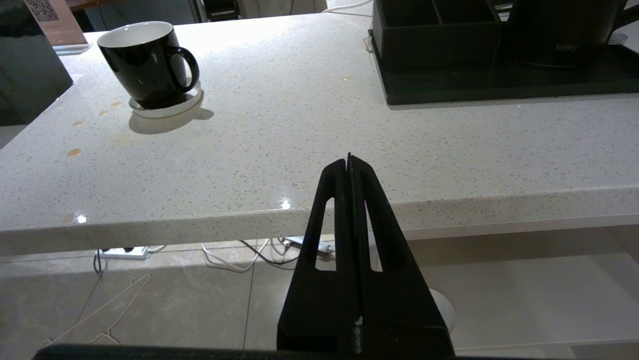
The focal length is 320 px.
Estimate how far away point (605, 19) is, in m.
0.415
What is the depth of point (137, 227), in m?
0.287
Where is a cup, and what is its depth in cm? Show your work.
Location: (145, 62)
Edges: (129, 25), (178, 104)
Size in pixels = sqrt((178 - 129)^2 + (104 - 25)^2) = 93 px
True size: about 11.6 cm
Distance = focal length * true size / size in pixels = 320 * 11.6 / 93 = 39.9 cm
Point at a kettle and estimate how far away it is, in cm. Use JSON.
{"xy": [559, 32], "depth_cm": 43.2}
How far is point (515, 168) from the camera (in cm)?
31.4
